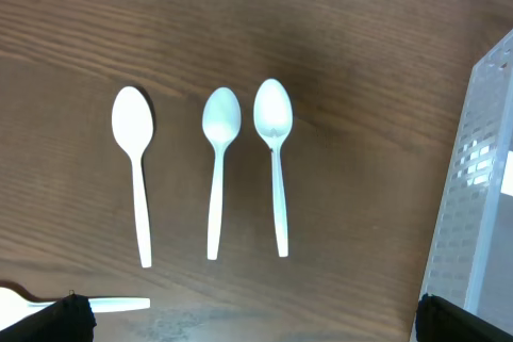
Input: How far should I advance the hand so its fingertips are level with the white spoon near 131,115?
Output: About 256 millimetres
Input: Which way should I jog the tool to line it up with the white spoon near 131,115, left or right?
Output: Left
Input: What's the horizontal offset of the white basket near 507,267 from the tool tip in this view?
Output: 246 millimetres right
